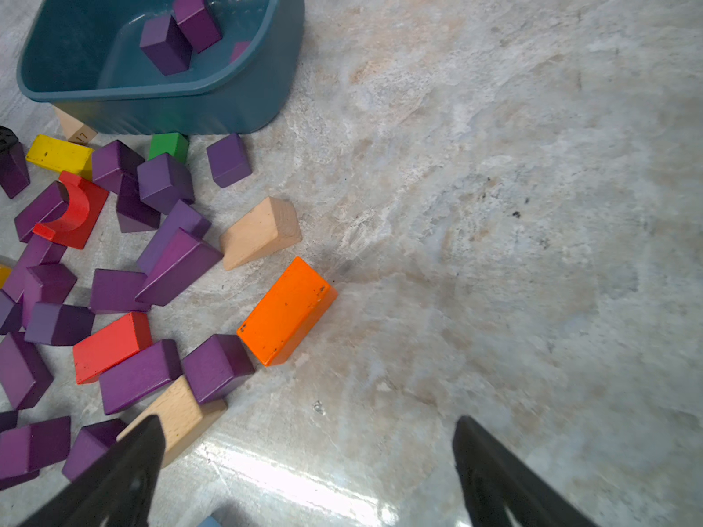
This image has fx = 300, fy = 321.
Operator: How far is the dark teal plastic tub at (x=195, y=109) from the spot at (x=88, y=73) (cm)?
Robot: 16.9 centimeters
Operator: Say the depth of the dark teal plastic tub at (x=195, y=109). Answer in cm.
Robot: 21.8 centimeters
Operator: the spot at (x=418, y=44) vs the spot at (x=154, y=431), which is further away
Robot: the spot at (x=418, y=44)
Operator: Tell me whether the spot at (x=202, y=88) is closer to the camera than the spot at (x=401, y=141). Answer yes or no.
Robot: yes
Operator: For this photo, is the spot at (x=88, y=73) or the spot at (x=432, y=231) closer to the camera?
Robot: the spot at (x=432, y=231)
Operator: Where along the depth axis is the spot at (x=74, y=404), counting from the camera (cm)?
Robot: 23.2 centimeters
